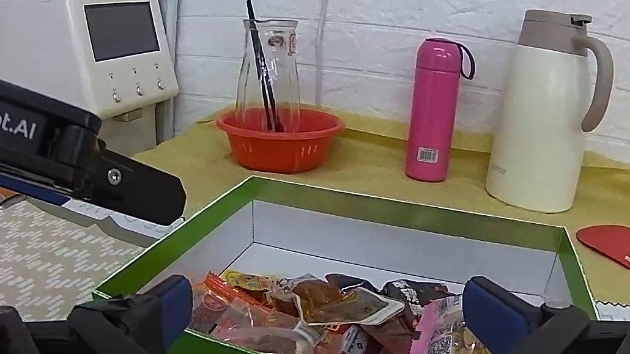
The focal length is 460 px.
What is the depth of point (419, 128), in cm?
62.7
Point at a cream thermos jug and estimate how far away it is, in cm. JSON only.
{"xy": [543, 115], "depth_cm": 52.3}
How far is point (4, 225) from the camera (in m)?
0.406
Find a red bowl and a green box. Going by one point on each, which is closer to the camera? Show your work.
Red bowl: pixel (265, 151), depth ≈ 60.2 cm
Green box: pixel (268, 226), depth ≈ 41.4 cm
Depths: 41.4 < 60.2
Answer: green box
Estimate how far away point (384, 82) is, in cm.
70.2
